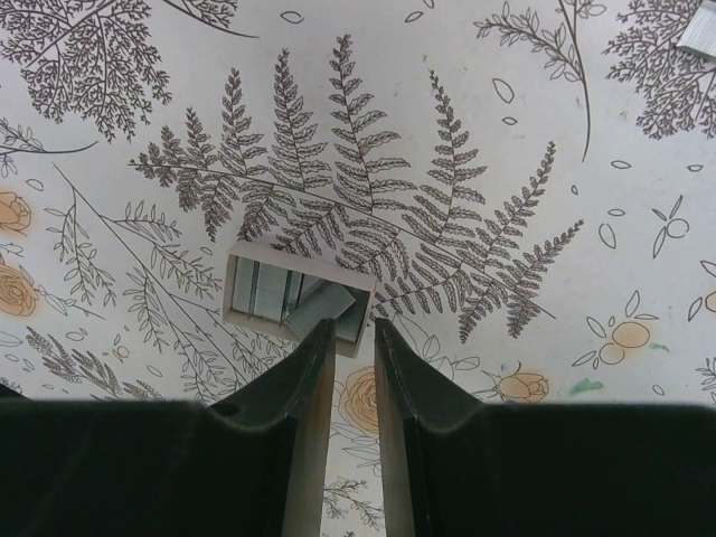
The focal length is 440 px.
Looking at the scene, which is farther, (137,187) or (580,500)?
(137,187)

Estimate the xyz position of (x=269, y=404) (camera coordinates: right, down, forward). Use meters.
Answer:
(-0.016, 0.023, 0.077)

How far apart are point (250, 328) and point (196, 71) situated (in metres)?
0.10

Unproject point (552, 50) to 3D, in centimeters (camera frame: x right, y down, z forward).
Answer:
(5.6, -6.4, 12.5)

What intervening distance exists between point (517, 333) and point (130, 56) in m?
0.17

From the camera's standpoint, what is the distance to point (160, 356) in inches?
7.76

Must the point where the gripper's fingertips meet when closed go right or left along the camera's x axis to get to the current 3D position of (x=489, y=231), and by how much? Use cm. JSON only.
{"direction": "right", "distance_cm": 4.6}

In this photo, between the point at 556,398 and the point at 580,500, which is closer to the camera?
the point at 580,500

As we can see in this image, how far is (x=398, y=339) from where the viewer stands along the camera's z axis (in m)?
0.12

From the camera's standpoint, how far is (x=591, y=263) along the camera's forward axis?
0.493 ft

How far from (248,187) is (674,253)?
0.15 metres

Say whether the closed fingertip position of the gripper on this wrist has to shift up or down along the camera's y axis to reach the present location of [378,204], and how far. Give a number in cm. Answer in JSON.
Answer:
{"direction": "up", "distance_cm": 4.3}

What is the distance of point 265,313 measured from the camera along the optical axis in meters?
0.17

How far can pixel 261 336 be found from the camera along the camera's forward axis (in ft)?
0.60

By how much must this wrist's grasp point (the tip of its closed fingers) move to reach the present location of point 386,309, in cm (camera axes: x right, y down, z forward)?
(1.2, -0.5, 2.1)

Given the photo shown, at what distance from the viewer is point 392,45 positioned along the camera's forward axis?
0.430ft

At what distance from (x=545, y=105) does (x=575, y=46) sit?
0.02 metres

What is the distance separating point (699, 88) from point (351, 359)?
0.478ft

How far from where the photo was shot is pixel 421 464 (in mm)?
50

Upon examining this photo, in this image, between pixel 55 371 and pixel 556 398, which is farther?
pixel 55 371

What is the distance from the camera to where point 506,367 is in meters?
0.17

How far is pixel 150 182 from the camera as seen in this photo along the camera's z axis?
0.530 ft

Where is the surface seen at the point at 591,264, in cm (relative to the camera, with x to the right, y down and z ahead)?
(8.0, -0.3, 15.0)

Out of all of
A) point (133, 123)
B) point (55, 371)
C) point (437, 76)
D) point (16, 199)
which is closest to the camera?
point (437, 76)

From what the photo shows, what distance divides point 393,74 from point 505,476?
12.8 cm

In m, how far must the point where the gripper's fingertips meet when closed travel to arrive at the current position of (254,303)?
0.05

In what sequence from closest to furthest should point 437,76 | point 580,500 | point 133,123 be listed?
point 580,500
point 437,76
point 133,123
